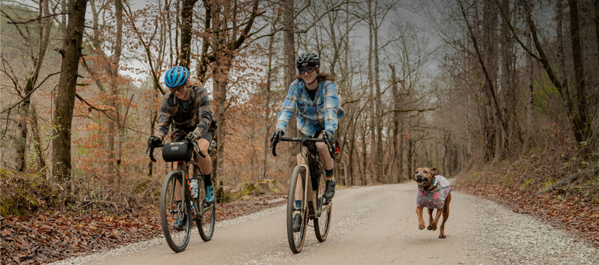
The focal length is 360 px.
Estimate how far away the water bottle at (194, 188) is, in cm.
478.5
